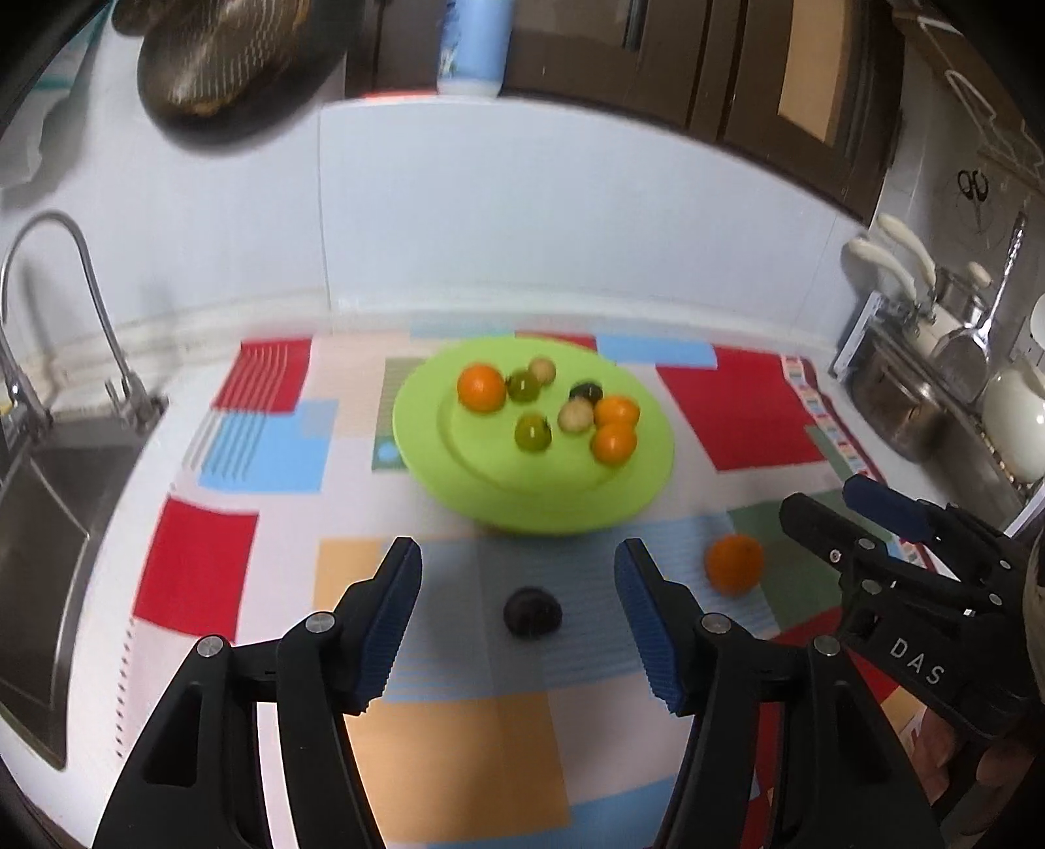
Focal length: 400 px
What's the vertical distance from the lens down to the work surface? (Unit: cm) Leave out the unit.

21.8

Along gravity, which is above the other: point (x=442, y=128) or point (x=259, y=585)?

point (x=442, y=128)

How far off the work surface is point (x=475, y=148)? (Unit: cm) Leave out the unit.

19.5

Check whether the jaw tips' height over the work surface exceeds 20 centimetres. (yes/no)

No

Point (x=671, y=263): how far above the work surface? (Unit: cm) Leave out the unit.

10.4

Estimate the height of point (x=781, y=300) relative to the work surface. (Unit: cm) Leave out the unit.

9.1

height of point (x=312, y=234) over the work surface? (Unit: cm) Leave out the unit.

11.9

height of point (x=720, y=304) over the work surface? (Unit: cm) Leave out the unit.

6.5

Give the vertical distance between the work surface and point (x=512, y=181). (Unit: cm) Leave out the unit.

16.6

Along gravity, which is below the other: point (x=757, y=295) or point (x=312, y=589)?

point (x=312, y=589)

